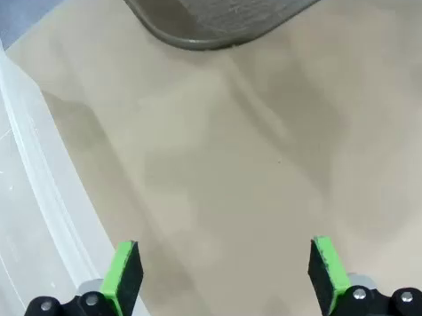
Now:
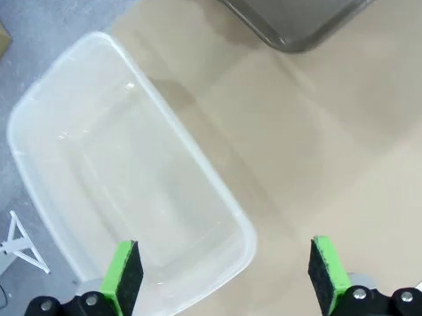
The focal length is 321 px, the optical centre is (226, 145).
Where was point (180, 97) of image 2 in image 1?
[90, 129]
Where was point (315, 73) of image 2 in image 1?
[287, 109]
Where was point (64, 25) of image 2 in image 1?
hidden
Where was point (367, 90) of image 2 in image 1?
[365, 141]
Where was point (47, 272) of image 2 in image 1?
hidden
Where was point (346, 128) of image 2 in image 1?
[327, 197]
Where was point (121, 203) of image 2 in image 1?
[11, 262]
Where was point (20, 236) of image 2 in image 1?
out of view
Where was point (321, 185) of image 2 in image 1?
[279, 281]
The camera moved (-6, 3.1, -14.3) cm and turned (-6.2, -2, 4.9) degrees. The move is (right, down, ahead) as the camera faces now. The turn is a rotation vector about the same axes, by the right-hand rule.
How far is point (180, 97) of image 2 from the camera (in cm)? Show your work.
Match in image 1: (90, 129)
Lens distortion: too large to triangulate
Depth by eye: about 43.5 cm
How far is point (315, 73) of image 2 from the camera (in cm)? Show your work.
Match in image 1: (287, 109)
Lens distortion: too large to triangulate
Depth by eye: about 40.9 cm
